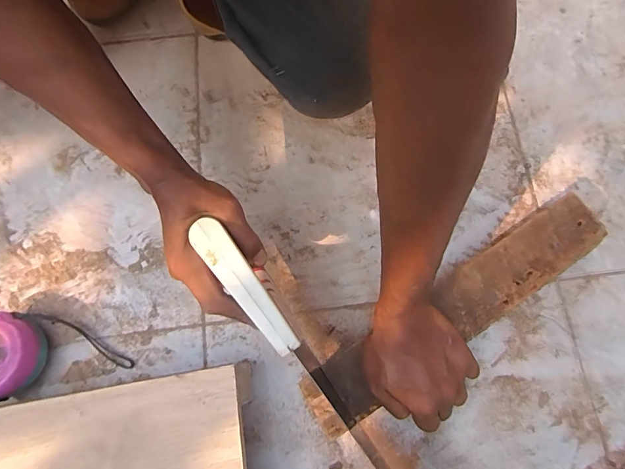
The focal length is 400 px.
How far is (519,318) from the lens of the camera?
42.8cm

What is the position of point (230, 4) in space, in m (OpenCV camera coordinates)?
(-0.067, -0.189, 0.335)

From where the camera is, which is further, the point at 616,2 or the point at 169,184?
the point at 616,2

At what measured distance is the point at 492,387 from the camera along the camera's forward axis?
0.410m

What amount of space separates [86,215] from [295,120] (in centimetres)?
28.0

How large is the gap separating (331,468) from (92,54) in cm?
43.0

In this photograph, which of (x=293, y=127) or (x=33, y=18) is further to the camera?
(x=293, y=127)

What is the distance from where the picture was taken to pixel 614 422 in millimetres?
391

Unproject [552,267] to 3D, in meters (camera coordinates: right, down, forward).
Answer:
(0.244, 0.033, 0.390)

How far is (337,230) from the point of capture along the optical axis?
472 millimetres

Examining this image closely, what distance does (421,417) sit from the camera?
339 mm

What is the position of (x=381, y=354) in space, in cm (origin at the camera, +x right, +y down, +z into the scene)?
(6.1, 10.5, 34.7)

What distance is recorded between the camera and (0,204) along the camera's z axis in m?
0.518

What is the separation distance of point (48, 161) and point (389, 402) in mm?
503

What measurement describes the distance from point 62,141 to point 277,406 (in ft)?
1.407

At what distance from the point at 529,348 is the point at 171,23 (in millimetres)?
623

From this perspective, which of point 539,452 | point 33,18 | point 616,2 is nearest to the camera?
point 33,18

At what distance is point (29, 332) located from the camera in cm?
44.3

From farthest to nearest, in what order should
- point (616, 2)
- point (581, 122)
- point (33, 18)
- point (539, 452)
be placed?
point (616, 2) > point (581, 122) > point (539, 452) > point (33, 18)

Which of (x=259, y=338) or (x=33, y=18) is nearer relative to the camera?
(x=33, y=18)

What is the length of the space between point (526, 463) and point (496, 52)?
1.303 ft

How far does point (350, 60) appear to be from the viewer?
0.994ft

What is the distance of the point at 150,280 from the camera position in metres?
0.474
